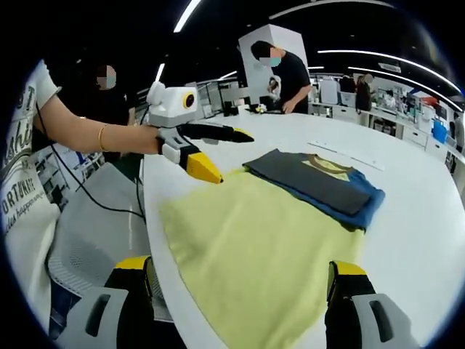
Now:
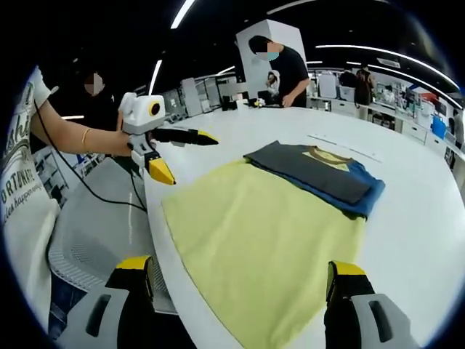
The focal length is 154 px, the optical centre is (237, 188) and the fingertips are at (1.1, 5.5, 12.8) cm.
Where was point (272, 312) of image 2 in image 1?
[268, 321]
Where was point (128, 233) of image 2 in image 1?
[127, 240]
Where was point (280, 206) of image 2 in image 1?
[277, 217]
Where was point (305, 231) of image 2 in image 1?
[302, 243]
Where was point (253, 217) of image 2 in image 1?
[251, 228]
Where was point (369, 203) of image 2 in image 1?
[368, 214]
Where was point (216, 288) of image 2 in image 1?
[213, 297]
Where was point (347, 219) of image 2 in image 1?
[346, 231]
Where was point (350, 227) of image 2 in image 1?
[349, 238]
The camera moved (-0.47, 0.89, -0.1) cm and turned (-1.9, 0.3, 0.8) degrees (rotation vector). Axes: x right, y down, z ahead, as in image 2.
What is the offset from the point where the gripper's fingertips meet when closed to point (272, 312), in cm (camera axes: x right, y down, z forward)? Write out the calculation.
Match in image 1: (268, 321)
Lens distortion: too large to triangulate
Depth by eye ≈ 12.6 cm
Right of the camera ≈ 3.8 cm
Down from the camera ≈ 13.7 cm
Offset = (right, down, depth) - fingertips = (3.8, 13.7, 12.6) - (1.1, 5.5, 12.8) = (2.7, 8.2, -0.2) cm
Between the fingers? no
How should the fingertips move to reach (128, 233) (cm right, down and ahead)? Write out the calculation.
Match in image 1: (127, 240)
Lens distortion: too large to triangulate
Depth by eye ≈ 23.5 cm
Right of the camera ≈ -21.3 cm
Down from the camera ≈ 8.7 cm
Offset = (right, down, depth) - fingertips = (-21.3, 8.7, 23.5) - (1.1, 5.5, 12.8) = (-22.4, 3.2, 10.7) cm
Between the fingers? no
